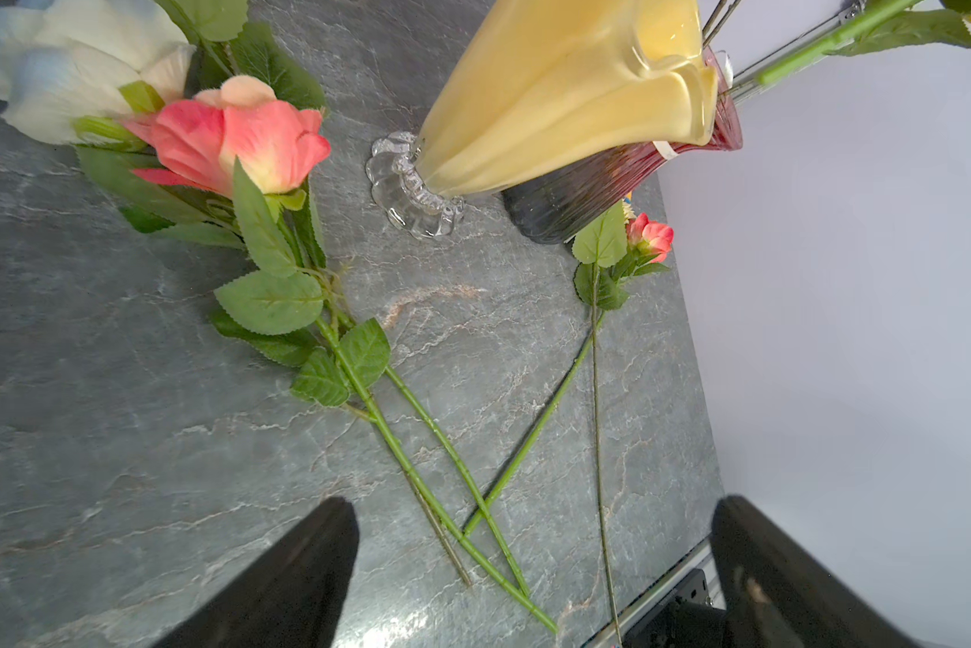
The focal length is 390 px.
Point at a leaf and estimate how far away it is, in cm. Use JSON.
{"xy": [270, 305], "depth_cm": 21.1}
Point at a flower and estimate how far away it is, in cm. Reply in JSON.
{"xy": [213, 129], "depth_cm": 18.5}
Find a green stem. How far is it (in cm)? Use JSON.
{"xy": [566, 382], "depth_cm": 41.5}
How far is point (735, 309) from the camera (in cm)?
69.7
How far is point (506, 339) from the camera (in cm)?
37.3
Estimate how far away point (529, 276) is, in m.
0.420
